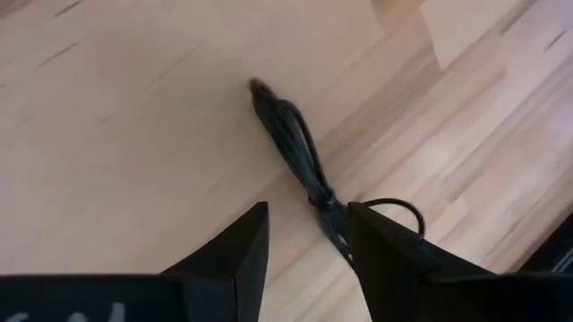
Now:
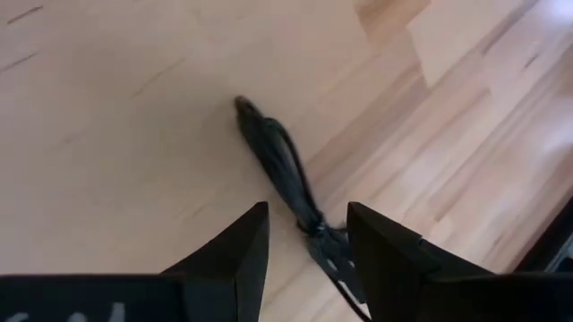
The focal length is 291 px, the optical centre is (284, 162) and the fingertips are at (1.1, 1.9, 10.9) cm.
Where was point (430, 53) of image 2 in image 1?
[443, 34]
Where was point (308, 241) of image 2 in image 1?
[319, 216]
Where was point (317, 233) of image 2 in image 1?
[326, 207]
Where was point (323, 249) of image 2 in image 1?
[334, 224]
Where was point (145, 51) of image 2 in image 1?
[166, 39]
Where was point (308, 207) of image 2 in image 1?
[319, 184]
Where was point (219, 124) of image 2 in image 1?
[235, 105]
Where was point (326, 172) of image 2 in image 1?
[339, 150]
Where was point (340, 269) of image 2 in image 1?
[349, 245]
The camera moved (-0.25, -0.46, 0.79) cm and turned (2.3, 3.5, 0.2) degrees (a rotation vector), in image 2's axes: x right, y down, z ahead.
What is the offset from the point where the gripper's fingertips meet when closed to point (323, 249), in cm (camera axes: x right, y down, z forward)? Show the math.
Same point in image 1: (334, 224)
Lens distortion: small
Corrected for the turn = (334, 224) rotated by (-2.3, -3.5, -0.2) degrees = (316, 236)
Disparity in y = 236 - 249 = -13 px
Pixels from centre = 236 - 162 = 74 px
Depth = (focal length * move down - pixels from centre * move ahead) / disparity = (291 * (-0.46) - 74 * 0.79) / (-13) = (-133.86 - 58.46) / (-13) = -192.32 / (-13) = 14.8 cm
Right of the camera = (x - centre x) * depth / focal length = (323 - 284) * 14.8 / 291 = 2.0 cm
Down from the camera = (y - centre y) * depth / focal length = (249 - 162) * 14.8 / 291 = 4.4 cm
From the fingertips = (right, down, depth) - fingertips = (2.0, 4.4, 14.8) - (1.1, 1.9, 10.9) = (0.9, 2.5, 3.9) cm
If I closed now, would that point be between the fingertips? no
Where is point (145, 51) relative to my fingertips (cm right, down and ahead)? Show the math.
Same point in image 1: (166, 39)
Lens distortion: small
Corrected for the turn = (166, 39) rotated by (-2.3, -3.5, -0.2) degrees = (146, 50)
Disparity in x = 146 - 145 = 1 px, too small to triangulate
Depth by eye: about 10.2 cm
Right of the camera = (x - centre x) * depth / focal length = (145 - 284) * 10.2 / 291 = -4.9 cm
Down from the camera = (y - centre y) * depth / focal length = (51 - 162) * 10.2 / 291 = -3.9 cm
From the fingertips = (right, down, depth) - fingertips = (-4.9, -3.9, 10.2) - (1.1, 1.9, 10.9) = (-6.0, -5.8, -0.7) cm
If I closed now, would that point be between the fingertips? no
